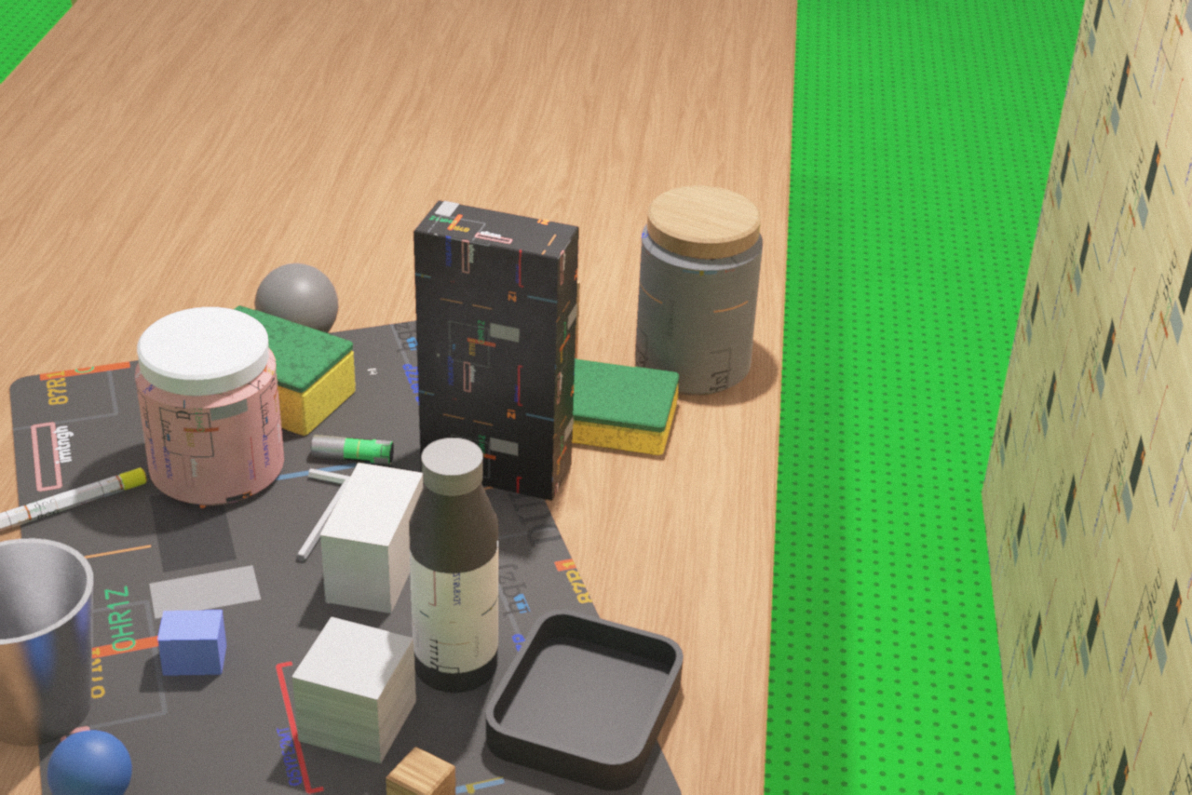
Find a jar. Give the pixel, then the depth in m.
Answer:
(698, 288), 1.096 m

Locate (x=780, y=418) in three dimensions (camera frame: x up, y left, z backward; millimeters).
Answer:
(-28, -246, -2282)

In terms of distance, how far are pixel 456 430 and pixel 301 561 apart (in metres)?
0.123

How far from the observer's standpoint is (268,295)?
1.148 metres

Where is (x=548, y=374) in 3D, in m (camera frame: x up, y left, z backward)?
(0.013, 0.027, -0.999)

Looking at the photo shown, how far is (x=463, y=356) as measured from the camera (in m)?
1.010

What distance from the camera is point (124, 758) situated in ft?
2.740

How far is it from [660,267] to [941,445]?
48.25 inches

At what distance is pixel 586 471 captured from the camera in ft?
3.544

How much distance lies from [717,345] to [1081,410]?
2.041 ft

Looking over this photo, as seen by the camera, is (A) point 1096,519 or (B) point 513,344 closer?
(B) point 513,344

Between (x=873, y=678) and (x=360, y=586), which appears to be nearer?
(x=360, y=586)

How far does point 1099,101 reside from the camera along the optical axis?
5.467 feet

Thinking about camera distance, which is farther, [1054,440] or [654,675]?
[1054,440]

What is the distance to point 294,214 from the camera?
4.365 ft

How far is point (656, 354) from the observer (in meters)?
1.137

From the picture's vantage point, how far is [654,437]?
1.086 meters

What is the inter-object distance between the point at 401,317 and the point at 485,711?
389mm
